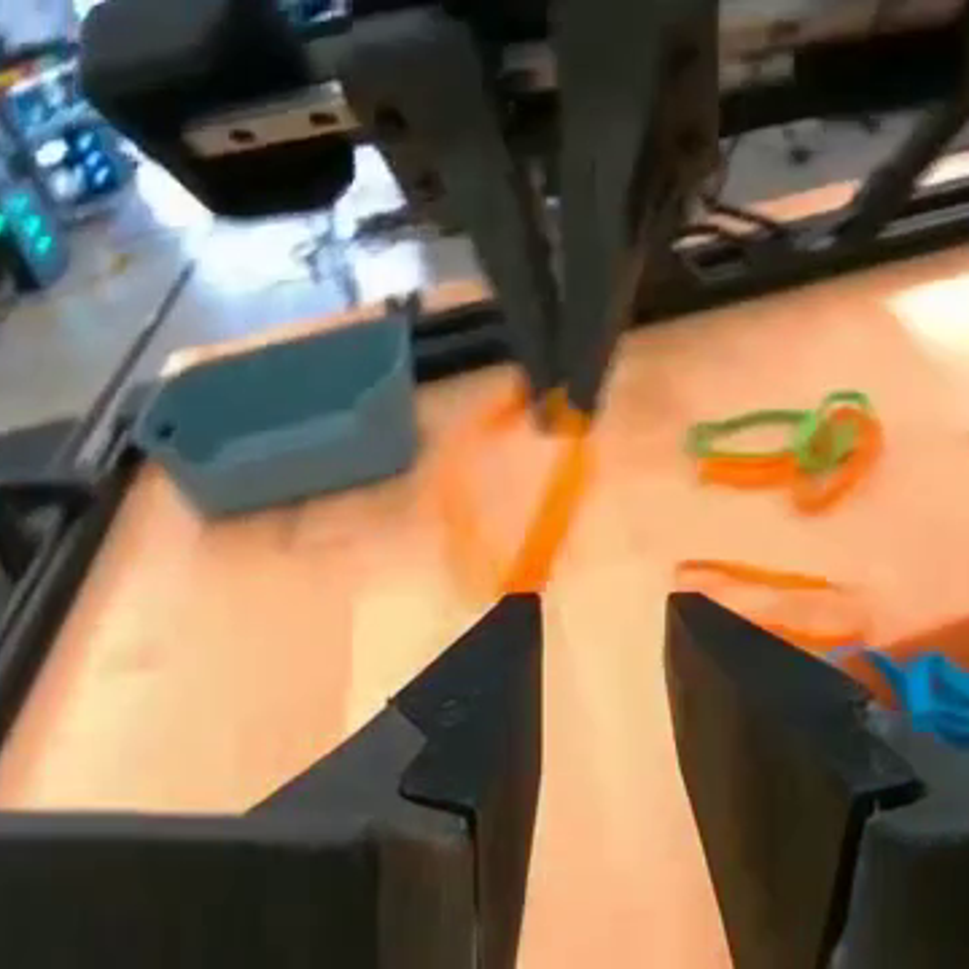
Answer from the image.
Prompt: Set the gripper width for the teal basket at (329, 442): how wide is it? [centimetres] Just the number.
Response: 14.5

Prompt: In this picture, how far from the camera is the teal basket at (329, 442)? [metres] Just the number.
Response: 0.468

